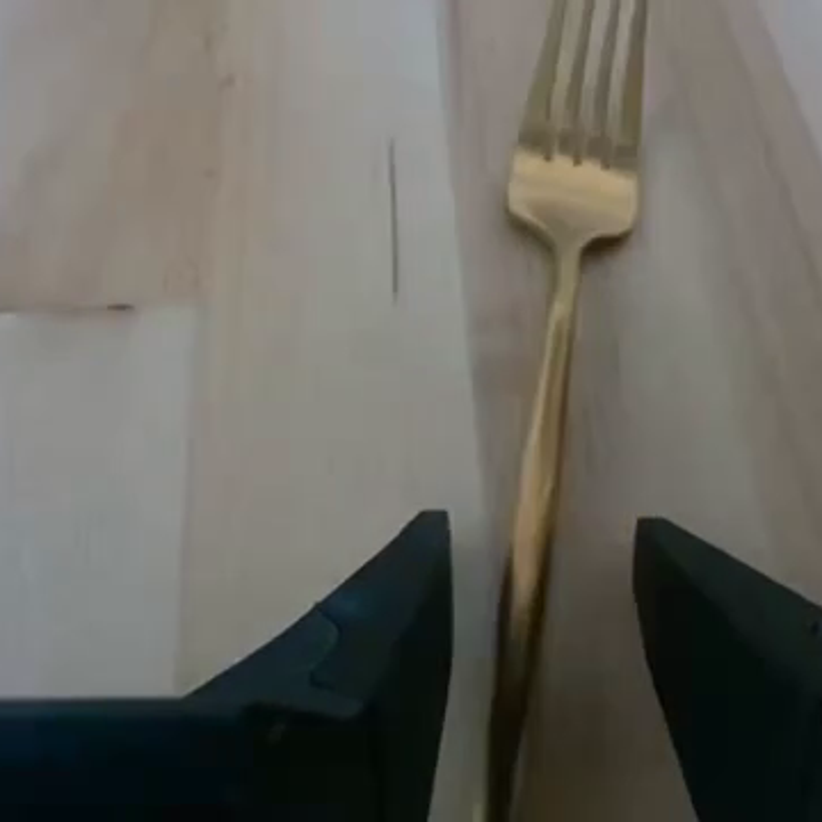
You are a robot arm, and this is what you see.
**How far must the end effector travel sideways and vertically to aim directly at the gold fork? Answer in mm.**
Needs 8 millimetres to the right and 50 millimetres up to point at the gold fork.

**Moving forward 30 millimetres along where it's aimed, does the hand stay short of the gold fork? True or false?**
true

